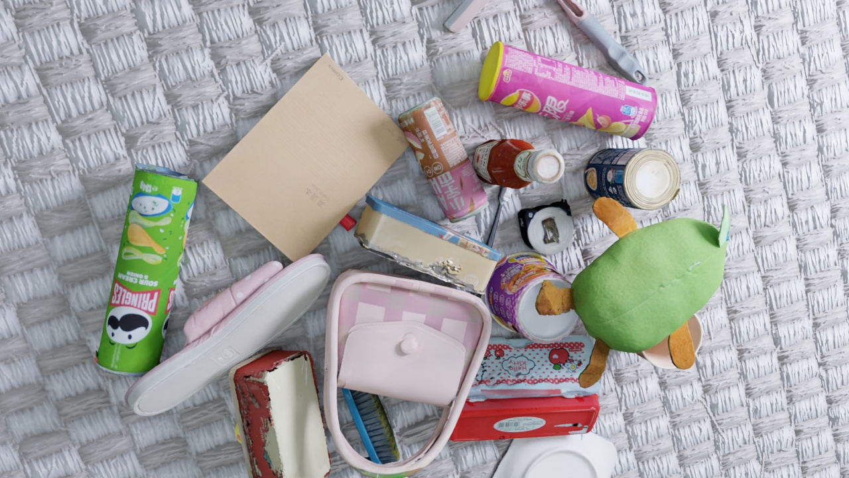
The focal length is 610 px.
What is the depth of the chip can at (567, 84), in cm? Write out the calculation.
Edge pixels: (482, 68), (655, 114)
Physical size across the view: about 22.1 cm
Size in pixels = sqrt((655 - 482)^2 + (114 - 68)^2) = 179 px
Distance from the camera = focal length * physical size / size in pixels = 610 * 22.1 / 179 = 75.3 cm
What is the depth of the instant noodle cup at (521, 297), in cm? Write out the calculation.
Edge pixels: (486, 286), (570, 286)
Physical size across the view: about 10.6 cm
Size in pixels = 570 - 486 = 84 px
Distance from the camera = focal length * physical size / size in pixels = 610 * 10.6 / 84 = 77.0 cm
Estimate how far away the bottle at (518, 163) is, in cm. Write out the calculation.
Edge pixels: (473, 156), (564, 172)
Physical size across the view: about 10.4 cm
Size in pixels = sqrt((564 - 473)^2 + (172 - 156)^2) = 92 px
Distance from the camera = focal length * physical size / size in pixels = 610 * 10.4 / 92 = 69.0 cm
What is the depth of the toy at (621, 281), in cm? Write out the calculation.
Edge pixels: (540, 292), (715, 292)
Physical size across the view: about 20.1 cm
Size in pixels = 715 - 540 = 175 px
Distance from the camera = focal length * physical size / size in pixels = 610 * 20.1 / 175 = 70.1 cm
